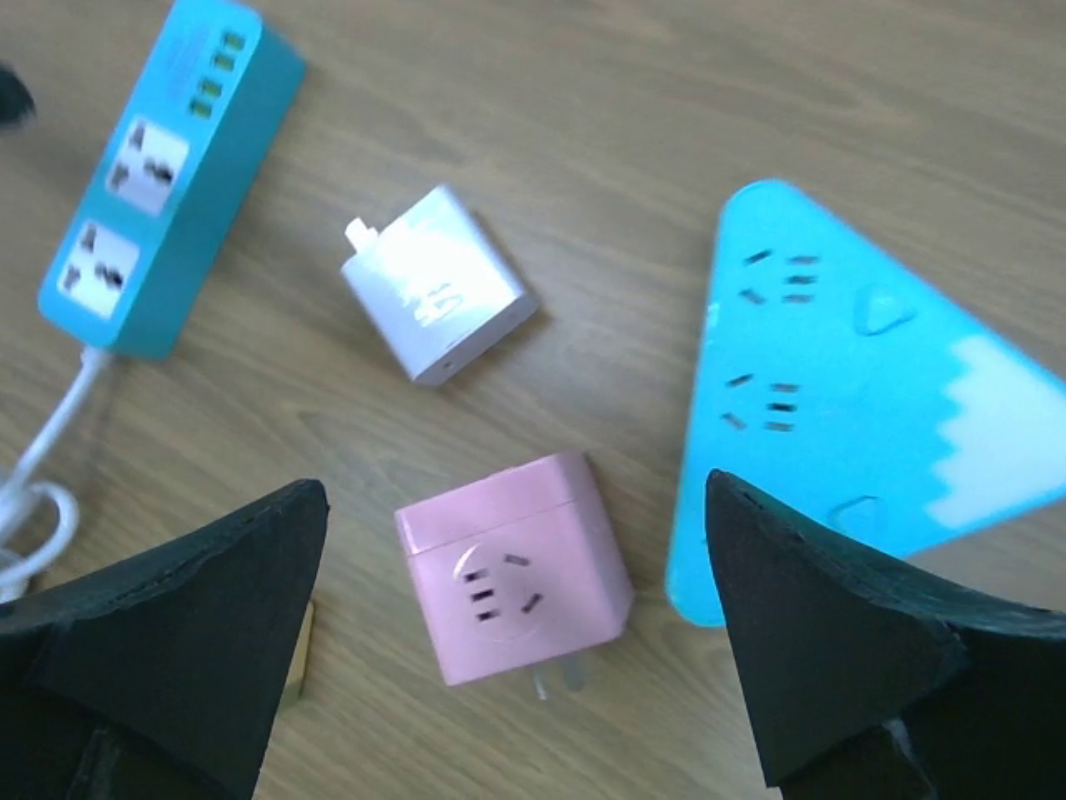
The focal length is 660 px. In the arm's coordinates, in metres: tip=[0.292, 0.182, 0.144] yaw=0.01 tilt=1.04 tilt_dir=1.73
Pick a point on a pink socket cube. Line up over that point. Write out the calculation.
Pink socket cube: at (520, 579)
Where the gripper would land: (564, 492)
Error right in the image ≈ -0.014 m
Error up in the image ≈ -0.026 m
Image right, in the arm's axes = (cos(yaw), sin(yaw)) = (cos(0.01), sin(0.01)) = (1.000, 0.010)
Image up, in the arm's axes = (-sin(yaw), cos(yaw)) = (-0.010, 1.000)
Move = error right × image right + error up × image up = -0.014 × (1.000, 0.010) + (-0.026) × (-0.010, 1.000) = (-0.014, -0.026) m
Target = tip + move = (0.292, 0.182) + (-0.014, -0.026) = (0.278, 0.156) m
Length of the move = √((-0.014)² + (-0.026)²) = 0.030 m
Already lined up (within 0.02 m)? 0.030 ≥ 0.02, so no
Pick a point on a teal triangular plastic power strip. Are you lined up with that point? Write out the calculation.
Teal triangular plastic power strip: at (853, 392)
Where the gripper would land: (564, 492)
Error right in the image ≈ 0.088 m
Error up in the image ≈ 0.029 m
Image right, in the arm's axes = (cos(yaw), sin(yaw)) = (cos(0.01), sin(0.01)) = (1.000, 0.010)
Image up, in the arm's axes = (-sin(yaw), cos(yaw)) = (-0.010, 1.000)
Move = error right × image right + error up × image up = 0.088 × (1.000, 0.010) + 0.029 × (-0.010, 1.000) = (0.088, 0.030) m
Target = tip + move = (0.292, 0.182) + (0.088, 0.030) = (0.380, 0.212) m
Length of the move = √(0.088² + 0.030²) = 0.093 m
Lined up (within 0.02 m)? 0.093 ≥ 0.02, so no
